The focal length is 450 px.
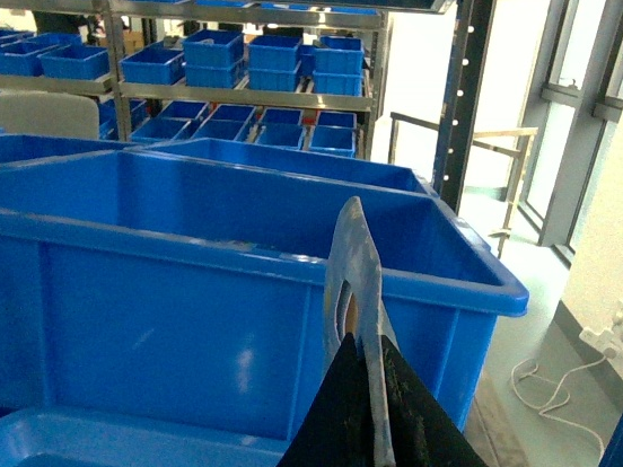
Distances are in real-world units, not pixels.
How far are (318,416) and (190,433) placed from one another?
304 mm

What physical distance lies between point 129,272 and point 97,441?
13.6cm

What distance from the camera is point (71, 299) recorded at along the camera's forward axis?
0.320m

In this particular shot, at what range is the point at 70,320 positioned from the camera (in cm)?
32.6

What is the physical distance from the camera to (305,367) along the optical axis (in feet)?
1.025

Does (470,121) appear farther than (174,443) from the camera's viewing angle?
Yes

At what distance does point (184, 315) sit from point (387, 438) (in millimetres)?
265

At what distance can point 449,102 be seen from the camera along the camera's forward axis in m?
0.734

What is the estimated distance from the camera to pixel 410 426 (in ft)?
0.224

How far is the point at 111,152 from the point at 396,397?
0.646 meters

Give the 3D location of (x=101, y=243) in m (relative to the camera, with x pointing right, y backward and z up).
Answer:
(-0.137, -0.297, -0.006)

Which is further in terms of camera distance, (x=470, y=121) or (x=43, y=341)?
(x=470, y=121)

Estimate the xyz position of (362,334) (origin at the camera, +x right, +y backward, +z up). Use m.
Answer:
(0.010, -0.089, -0.020)

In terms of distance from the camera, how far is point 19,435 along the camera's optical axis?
13.07 inches

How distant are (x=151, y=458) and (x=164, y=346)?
0.085 meters

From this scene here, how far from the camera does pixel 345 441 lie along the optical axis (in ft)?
0.214

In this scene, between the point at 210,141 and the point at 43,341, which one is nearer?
the point at 43,341

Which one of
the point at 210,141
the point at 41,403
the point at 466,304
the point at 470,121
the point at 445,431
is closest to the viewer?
the point at 445,431

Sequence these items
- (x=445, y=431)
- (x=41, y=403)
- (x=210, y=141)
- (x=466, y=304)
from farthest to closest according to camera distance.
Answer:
(x=210, y=141) > (x=41, y=403) > (x=466, y=304) > (x=445, y=431)

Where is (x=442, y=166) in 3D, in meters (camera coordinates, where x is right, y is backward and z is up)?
(0.222, -0.759, 0.113)

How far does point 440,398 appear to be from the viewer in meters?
0.314

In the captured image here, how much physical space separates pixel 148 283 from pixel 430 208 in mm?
423

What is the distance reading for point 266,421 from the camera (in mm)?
332
